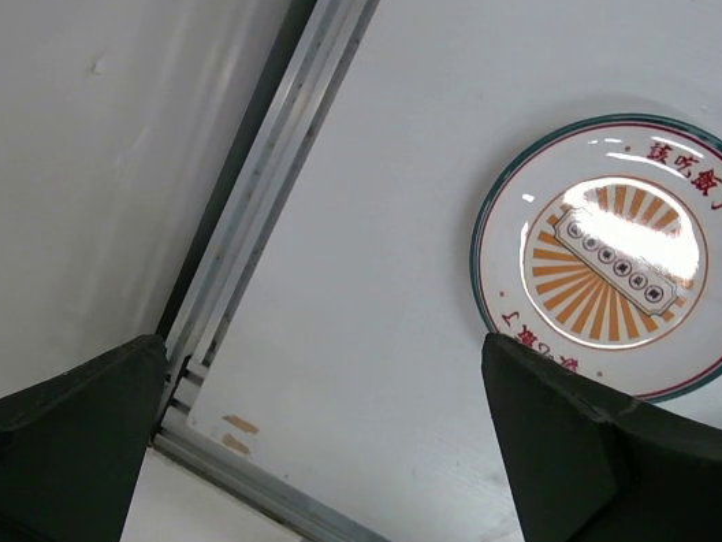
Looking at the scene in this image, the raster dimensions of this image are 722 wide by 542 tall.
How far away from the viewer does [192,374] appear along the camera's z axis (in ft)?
1.495

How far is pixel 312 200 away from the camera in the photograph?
16.88 inches

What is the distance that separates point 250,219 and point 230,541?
0.274 metres

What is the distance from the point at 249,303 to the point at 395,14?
0.832ft

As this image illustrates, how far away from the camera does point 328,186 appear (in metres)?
0.426

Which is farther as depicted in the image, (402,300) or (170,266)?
(170,266)

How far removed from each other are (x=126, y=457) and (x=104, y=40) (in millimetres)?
431

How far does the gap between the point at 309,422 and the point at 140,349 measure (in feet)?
1.066

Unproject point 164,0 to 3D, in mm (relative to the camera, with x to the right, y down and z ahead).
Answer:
(-160, -220, 432)

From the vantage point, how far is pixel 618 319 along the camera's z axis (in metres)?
0.398

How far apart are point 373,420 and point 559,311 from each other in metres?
0.167

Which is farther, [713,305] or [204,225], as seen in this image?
[204,225]

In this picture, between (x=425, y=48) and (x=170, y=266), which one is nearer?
(x=425, y=48)

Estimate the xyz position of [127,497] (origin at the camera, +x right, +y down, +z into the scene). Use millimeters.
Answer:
(-54, 52, 120)

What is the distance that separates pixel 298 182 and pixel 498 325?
192mm

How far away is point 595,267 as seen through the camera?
0.400 metres

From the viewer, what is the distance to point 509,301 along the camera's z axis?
0.409 m

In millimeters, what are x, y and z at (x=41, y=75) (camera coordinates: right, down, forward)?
(-276, -169, 453)

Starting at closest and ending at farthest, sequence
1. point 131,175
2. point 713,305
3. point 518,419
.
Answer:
point 518,419, point 713,305, point 131,175

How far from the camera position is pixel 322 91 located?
42.6 centimetres

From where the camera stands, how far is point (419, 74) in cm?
41.3

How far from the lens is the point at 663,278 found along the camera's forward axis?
394 millimetres

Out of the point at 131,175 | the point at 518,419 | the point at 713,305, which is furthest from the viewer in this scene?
the point at 131,175
